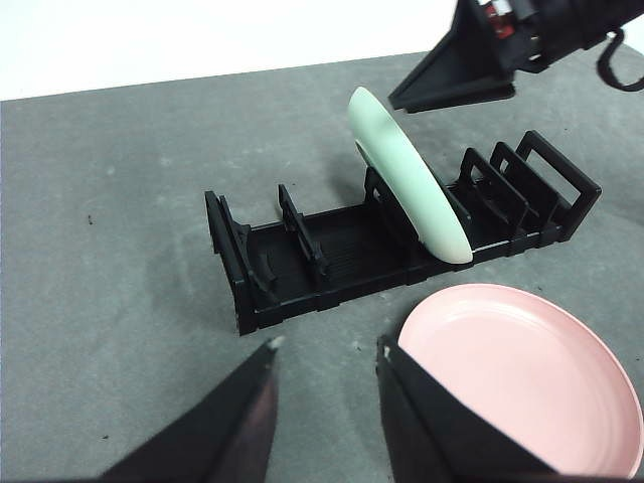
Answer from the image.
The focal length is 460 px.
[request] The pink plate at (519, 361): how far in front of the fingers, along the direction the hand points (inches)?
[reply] around 10.0 inches
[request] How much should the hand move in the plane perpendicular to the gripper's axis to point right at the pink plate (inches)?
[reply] 6.9 inches to the right, 7.1 inches down
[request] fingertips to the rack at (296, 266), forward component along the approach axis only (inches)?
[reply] around 13.1 inches
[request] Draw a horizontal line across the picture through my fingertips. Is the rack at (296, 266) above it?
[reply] yes
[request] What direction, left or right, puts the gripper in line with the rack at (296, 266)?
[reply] left
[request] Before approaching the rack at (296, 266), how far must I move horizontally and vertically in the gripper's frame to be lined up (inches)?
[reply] 1.4 inches to the left, 4.7 inches down
